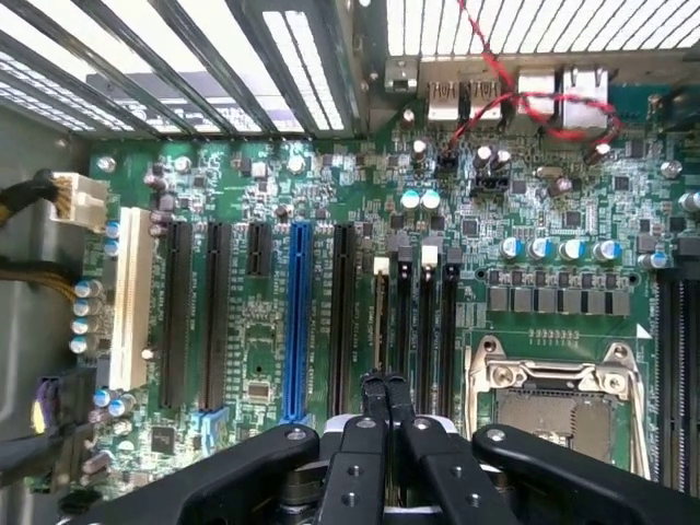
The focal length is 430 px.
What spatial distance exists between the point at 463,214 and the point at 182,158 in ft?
0.46

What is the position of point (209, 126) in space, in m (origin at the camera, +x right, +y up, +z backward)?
(-0.066, 0.067, -0.203)

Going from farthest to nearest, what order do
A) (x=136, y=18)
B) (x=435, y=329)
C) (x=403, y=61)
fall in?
1. (x=435, y=329)
2. (x=403, y=61)
3. (x=136, y=18)

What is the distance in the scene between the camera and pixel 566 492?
0.278 ft

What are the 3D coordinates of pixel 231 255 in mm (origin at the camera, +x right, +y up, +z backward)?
(-58, 6, -210)

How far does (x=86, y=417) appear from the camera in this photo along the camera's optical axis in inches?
8.10

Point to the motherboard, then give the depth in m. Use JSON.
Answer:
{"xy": [546, 318], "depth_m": 0.192}

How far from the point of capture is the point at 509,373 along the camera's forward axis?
0.19 metres

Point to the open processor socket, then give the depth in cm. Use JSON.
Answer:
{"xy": [558, 405], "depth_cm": 18.8}

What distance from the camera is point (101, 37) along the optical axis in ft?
0.43

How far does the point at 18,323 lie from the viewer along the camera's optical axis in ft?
0.63

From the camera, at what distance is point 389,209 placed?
0.20 metres

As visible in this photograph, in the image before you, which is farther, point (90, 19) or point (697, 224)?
point (697, 224)

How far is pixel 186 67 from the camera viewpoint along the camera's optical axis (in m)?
0.15

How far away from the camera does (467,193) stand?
0.20m

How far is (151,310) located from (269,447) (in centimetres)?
14.4

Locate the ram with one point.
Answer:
(381, 318)

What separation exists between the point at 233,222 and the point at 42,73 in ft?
0.30

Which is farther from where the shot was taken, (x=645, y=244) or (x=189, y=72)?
(x=645, y=244)

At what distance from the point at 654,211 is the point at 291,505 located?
19.3 cm
